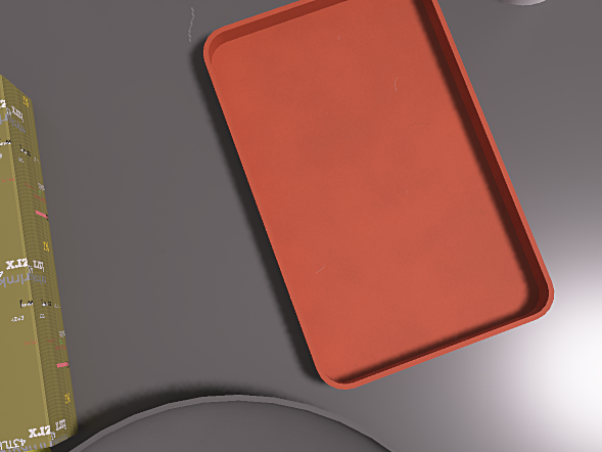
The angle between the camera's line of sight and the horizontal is 82°.
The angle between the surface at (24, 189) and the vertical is 0°.
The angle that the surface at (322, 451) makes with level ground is 26°.
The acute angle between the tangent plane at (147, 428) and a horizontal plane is 43°.
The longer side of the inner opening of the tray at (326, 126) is 159 mm.
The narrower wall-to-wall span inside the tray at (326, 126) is 100 mm.
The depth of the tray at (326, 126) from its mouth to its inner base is 11 mm.
